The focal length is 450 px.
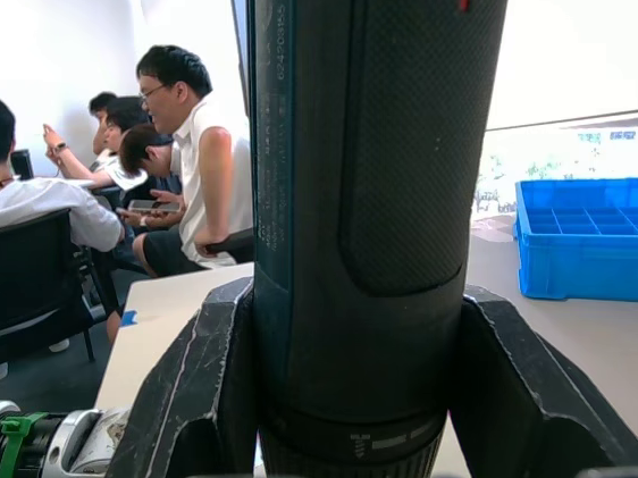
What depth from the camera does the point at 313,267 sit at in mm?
62

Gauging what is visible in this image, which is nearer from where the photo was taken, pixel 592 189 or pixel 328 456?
pixel 328 456

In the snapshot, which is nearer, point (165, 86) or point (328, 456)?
point (328, 456)

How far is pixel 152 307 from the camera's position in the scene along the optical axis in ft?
1.944

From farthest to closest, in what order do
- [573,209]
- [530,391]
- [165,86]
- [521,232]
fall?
[165,86]
[573,209]
[521,232]
[530,391]

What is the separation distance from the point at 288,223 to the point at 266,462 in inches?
2.11

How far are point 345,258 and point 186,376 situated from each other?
27mm

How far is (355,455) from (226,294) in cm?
3.5

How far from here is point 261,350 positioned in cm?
7.5

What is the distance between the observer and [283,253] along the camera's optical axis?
2.53 inches

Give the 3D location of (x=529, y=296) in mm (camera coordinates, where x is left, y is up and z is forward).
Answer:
(-240, -66, 508)

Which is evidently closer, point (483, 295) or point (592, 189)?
point (483, 295)

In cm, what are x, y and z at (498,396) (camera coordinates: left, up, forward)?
(-2.6, -2.3, 6.5)

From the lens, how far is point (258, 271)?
7.2 centimetres

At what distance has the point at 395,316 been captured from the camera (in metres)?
0.064

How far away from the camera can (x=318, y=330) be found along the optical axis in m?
0.066

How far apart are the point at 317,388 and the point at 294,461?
19 mm

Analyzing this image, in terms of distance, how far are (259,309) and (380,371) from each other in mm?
22

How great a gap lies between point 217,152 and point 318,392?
1.083 m

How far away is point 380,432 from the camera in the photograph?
7.3 centimetres

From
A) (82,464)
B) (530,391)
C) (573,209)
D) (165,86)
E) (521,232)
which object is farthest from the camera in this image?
(165,86)

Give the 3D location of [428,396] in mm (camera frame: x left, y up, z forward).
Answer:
(-18, -26, 74)

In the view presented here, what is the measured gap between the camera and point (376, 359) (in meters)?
0.067
